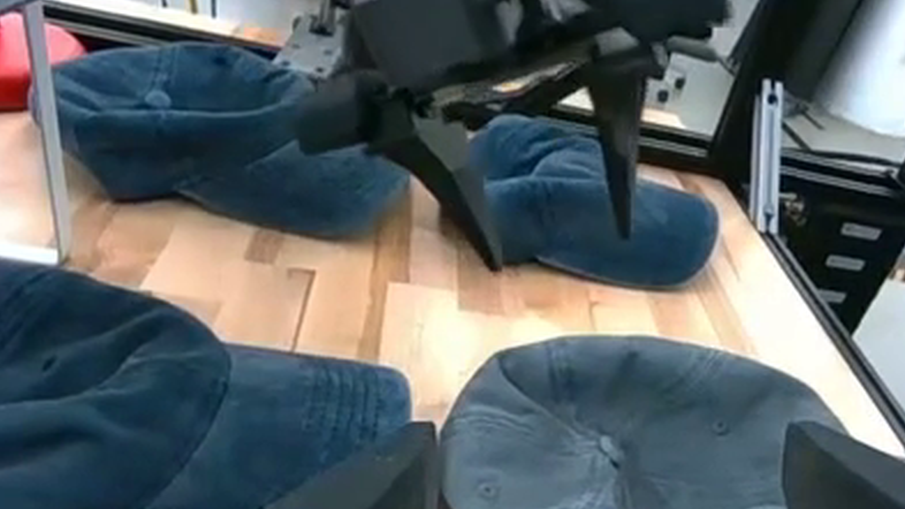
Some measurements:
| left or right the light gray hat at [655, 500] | Right. |
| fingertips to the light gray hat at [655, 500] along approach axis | 20.4 centimetres. |
